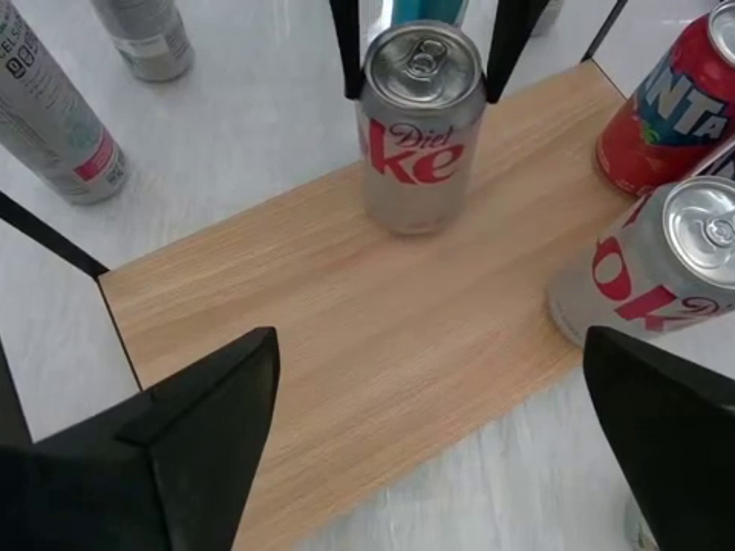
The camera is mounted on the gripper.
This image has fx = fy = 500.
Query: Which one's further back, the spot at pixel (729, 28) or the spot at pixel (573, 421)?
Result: the spot at pixel (573, 421)
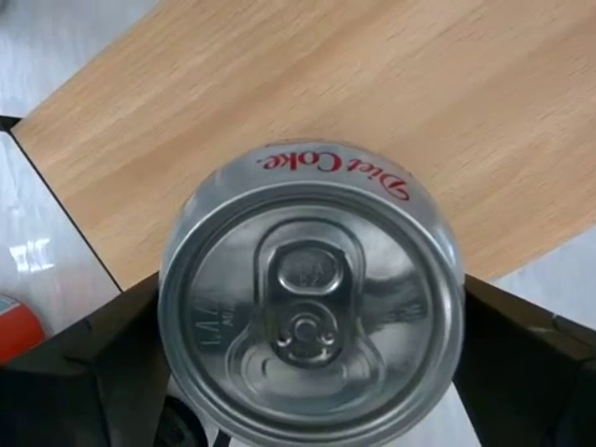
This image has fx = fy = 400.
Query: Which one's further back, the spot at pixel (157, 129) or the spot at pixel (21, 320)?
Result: the spot at pixel (21, 320)
